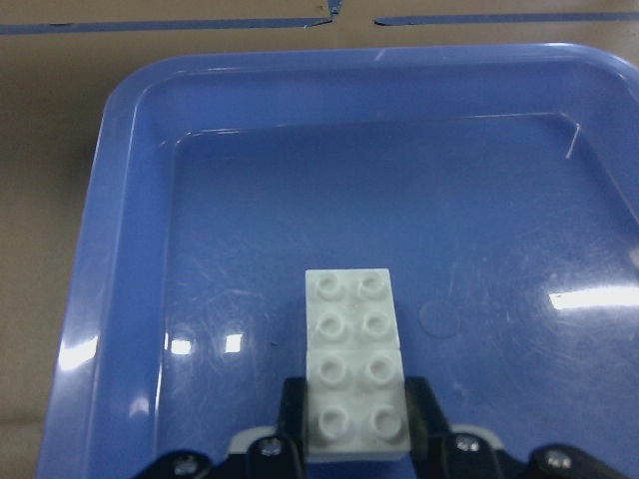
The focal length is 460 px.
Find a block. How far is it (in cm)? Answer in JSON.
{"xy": [357, 419], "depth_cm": 14.3}
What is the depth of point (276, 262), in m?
0.199
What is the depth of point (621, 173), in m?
0.230
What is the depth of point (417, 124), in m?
0.252
